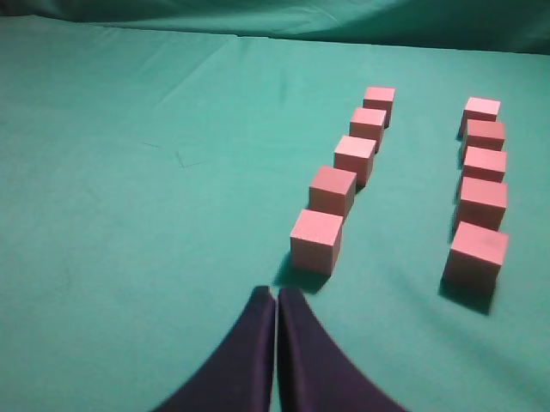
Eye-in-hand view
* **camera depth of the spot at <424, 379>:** 9 inches
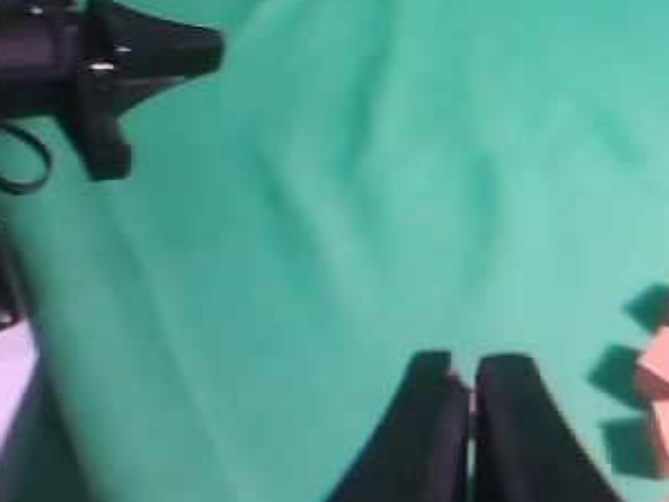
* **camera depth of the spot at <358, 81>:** 30 inches
